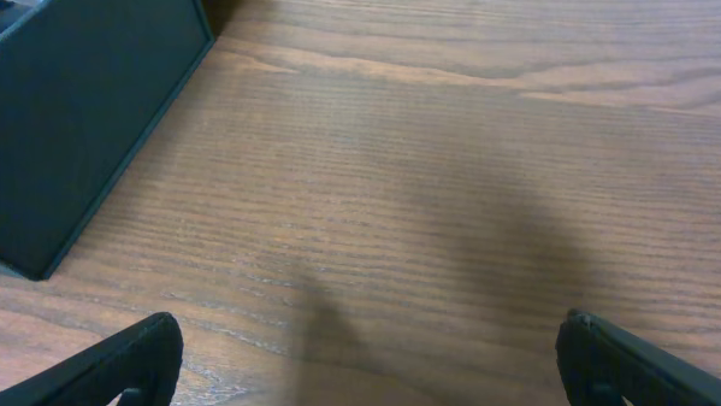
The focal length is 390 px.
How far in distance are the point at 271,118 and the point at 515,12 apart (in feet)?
0.65

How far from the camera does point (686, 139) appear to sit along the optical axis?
0.21m

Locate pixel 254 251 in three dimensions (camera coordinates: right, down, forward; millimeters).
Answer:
(-48, 22, 178)

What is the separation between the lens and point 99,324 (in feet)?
0.53

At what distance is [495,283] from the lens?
0.554ft

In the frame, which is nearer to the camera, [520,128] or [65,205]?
[65,205]

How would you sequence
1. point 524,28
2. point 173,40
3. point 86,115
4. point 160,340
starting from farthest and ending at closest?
1. point 524,28
2. point 173,40
3. point 86,115
4. point 160,340

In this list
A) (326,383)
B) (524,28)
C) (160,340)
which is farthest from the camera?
(524,28)

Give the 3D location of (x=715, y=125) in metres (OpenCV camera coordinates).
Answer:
(0.204, -0.044, 0.219)

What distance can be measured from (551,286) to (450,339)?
0.05 meters

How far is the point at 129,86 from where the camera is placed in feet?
0.63

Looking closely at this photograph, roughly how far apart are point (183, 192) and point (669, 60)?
31.1 centimetres

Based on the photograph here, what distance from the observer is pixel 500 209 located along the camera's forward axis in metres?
0.19

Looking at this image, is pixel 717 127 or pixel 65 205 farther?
pixel 717 127

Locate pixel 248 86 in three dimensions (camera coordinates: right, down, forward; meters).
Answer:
(-0.069, -0.072, 0.239)

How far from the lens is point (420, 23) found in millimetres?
274

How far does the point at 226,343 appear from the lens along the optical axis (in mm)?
156

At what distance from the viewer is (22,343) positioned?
0.16 metres

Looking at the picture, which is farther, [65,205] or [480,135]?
[480,135]

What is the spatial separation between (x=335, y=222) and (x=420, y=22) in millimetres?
173

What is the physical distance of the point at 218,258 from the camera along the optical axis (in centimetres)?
17.6

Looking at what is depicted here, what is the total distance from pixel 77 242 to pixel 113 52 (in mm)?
89

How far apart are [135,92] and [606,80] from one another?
272 mm
